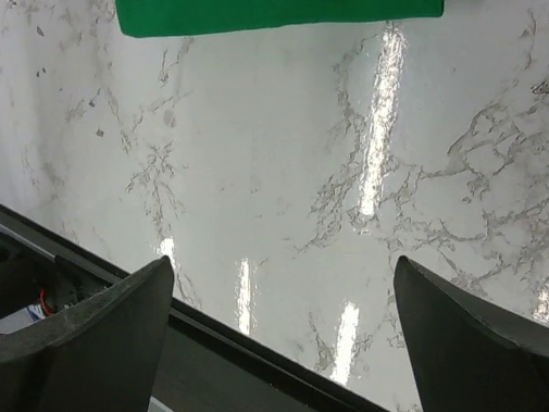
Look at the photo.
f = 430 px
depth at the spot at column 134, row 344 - 11 centimetres
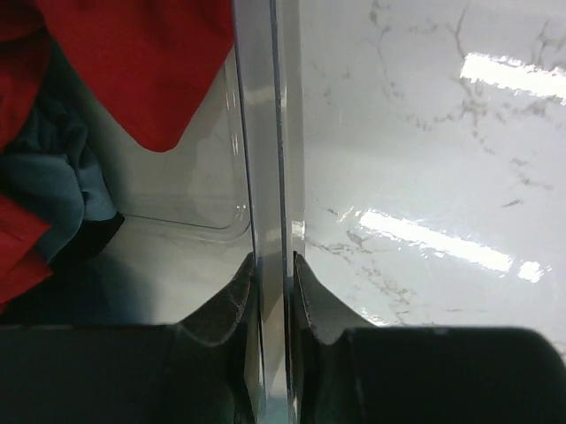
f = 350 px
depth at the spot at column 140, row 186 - 24 centimetres
